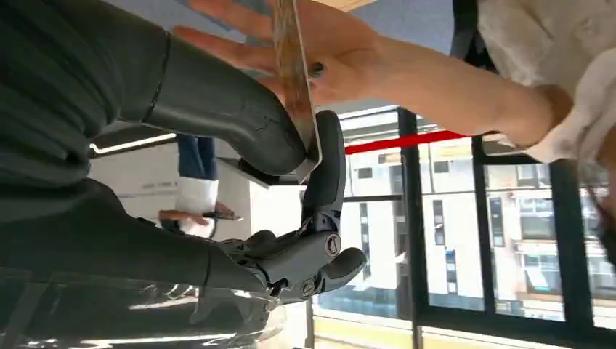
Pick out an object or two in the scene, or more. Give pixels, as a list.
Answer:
- thin card (294, 79)

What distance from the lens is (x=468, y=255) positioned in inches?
122.74

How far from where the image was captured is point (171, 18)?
1823 mm

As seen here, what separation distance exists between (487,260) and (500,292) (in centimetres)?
29.5

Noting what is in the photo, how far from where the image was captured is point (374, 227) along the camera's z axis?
3.687m

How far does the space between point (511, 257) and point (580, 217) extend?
2.506 feet

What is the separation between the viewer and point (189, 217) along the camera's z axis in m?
2.449

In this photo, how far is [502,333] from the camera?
2.639 meters

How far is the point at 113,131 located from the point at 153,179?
111.6 cm

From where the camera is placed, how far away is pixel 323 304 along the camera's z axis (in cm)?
390.5

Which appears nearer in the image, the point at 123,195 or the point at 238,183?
the point at 238,183

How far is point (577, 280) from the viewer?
2.297 m

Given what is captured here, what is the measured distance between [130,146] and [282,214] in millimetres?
2263

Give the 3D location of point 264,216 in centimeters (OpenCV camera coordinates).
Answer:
(-43.6, 39.4, 313.9)

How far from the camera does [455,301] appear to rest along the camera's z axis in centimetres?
310.3

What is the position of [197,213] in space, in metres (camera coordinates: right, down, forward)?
(-0.884, 0.293, 2.509)
